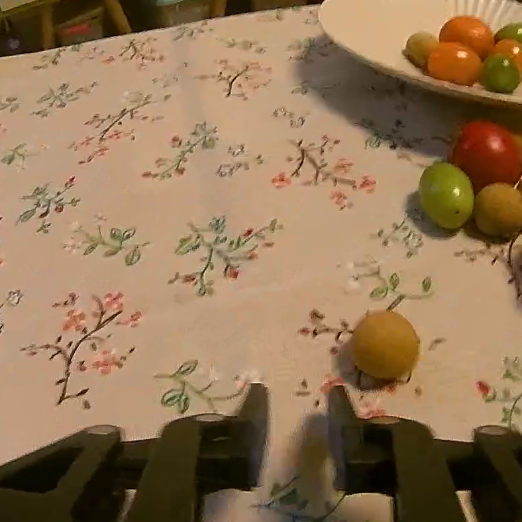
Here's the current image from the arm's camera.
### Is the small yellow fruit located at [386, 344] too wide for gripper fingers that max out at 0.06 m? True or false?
False.

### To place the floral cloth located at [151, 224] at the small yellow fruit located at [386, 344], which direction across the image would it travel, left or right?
right

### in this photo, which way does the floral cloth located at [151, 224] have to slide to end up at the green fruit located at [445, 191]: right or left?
right

